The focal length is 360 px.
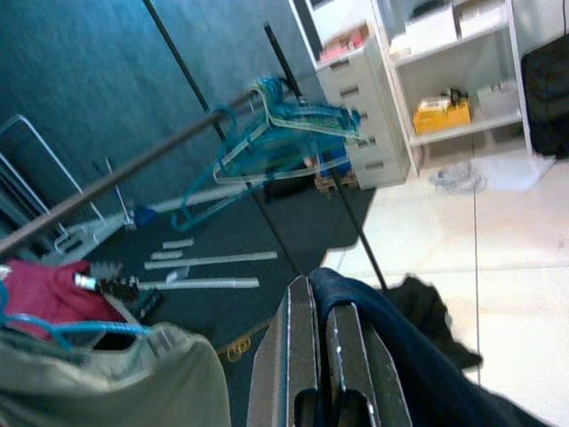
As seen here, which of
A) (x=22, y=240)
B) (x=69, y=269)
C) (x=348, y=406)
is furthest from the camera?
(x=69, y=269)

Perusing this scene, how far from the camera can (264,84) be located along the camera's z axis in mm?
795

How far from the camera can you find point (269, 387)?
7.0 cm

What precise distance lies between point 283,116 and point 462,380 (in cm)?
77.9

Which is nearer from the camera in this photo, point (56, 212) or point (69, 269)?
point (56, 212)

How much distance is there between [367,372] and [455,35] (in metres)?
1.873

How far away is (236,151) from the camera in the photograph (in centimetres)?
83.7

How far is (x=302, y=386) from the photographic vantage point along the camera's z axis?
0.066 meters

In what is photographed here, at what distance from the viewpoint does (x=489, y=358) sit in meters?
1.001

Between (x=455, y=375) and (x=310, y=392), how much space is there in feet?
0.149

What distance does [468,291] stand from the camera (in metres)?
1.217

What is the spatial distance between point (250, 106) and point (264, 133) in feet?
0.468

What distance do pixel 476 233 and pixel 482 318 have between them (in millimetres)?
438

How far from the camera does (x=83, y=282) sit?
1.380 meters

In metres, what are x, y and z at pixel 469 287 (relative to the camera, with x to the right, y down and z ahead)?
(0.626, 0.258, 1.228)

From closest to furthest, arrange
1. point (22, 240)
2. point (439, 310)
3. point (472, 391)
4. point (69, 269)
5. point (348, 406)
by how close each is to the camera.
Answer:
point (348, 406)
point (472, 391)
point (22, 240)
point (439, 310)
point (69, 269)

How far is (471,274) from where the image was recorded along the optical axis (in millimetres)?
1274

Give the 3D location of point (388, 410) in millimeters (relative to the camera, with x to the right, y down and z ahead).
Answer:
(19, 38, 68)

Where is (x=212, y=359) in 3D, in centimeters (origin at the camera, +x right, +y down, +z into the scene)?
(-7.5, 14.5, 35.2)

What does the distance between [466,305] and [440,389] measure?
4.094 feet

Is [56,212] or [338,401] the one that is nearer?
[338,401]

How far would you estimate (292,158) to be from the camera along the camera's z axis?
0.843m

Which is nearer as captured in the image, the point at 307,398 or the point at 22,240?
the point at 307,398
